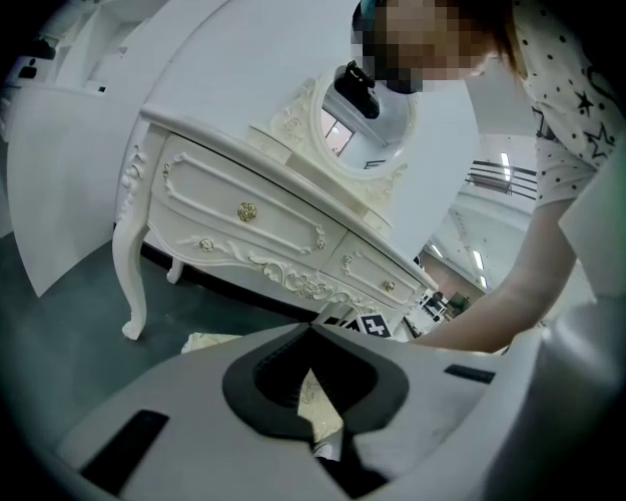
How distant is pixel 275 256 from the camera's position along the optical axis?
12.39 inches

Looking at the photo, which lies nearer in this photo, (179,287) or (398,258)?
(398,258)

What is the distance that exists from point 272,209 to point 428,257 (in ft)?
22.32

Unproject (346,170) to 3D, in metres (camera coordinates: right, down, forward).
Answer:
(0.147, -0.354, 0.622)

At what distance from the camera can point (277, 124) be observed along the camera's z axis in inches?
19.06

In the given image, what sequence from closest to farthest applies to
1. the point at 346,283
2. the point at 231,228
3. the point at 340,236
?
the point at 231,228, the point at 340,236, the point at 346,283

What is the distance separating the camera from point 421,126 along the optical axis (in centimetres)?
58.5

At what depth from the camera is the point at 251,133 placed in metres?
0.40

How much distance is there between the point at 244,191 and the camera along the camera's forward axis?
228mm

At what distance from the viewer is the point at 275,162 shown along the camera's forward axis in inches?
8.49

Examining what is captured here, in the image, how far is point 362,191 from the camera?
2.238 feet

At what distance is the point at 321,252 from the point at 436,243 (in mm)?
6258

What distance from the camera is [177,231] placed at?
0.745 ft

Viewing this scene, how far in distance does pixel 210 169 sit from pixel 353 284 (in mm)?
400

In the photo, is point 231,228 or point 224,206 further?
point 231,228

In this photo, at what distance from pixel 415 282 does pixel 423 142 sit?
783mm

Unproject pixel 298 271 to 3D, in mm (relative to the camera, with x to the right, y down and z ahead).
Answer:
(-32, 47, 346)
